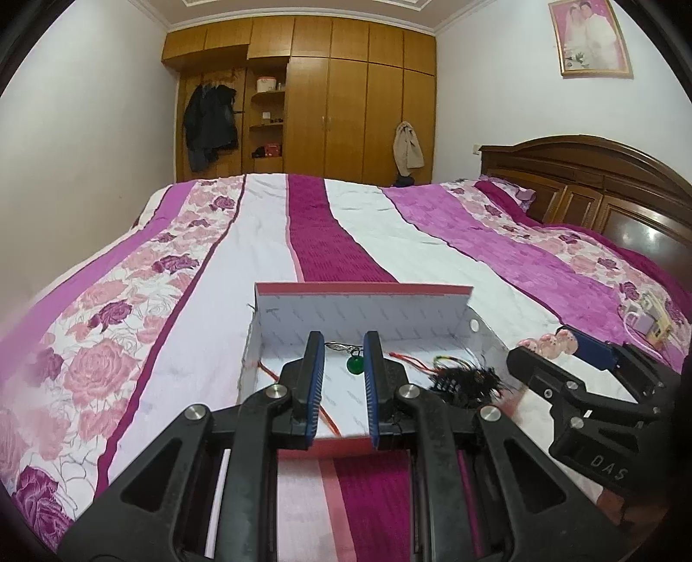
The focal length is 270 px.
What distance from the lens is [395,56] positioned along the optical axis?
2021 millimetres

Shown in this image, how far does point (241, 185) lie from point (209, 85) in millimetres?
2301

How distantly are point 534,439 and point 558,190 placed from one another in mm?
1473

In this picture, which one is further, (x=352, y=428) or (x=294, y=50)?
(x=294, y=50)

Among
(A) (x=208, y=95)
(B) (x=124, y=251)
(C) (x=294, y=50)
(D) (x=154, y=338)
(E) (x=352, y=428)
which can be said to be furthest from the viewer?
(A) (x=208, y=95)

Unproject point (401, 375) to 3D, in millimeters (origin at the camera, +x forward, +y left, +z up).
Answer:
(88, -21, -35)

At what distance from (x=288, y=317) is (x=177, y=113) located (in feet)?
10.877

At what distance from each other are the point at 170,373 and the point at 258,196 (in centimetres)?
93.4

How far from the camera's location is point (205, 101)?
2177 mm

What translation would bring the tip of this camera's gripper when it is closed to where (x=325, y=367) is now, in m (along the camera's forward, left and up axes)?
(0.153, 0.017, -0.067)

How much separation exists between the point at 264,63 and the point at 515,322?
2.991 meters

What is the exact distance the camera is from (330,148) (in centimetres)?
235.2

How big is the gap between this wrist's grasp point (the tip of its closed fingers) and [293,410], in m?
0.062

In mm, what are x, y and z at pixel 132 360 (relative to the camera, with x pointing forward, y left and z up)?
(237, 252, -103)

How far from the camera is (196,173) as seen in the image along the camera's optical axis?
2.582 m

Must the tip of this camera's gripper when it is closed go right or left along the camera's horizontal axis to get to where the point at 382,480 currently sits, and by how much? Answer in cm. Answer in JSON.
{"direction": "right", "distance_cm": 3.3}

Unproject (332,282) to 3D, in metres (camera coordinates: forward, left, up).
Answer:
(0.288, 0.009, -0.008)

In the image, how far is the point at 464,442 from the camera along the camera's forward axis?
60mm

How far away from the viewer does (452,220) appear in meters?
1.052

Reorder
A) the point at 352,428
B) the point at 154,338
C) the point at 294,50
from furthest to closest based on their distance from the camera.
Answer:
the point at 294,50 → the point at 154,338 → the point at 352,428

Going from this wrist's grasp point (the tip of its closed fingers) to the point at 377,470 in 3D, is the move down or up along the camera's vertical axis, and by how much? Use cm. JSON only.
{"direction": "down", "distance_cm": 12.1}

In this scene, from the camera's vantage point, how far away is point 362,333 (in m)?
0.326

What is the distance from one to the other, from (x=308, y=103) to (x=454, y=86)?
1.448 m

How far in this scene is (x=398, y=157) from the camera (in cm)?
244.4

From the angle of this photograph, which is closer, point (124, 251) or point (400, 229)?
point (124, 251)

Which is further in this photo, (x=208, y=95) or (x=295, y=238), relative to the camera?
(x=208, y=95)

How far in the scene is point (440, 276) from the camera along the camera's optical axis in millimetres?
526
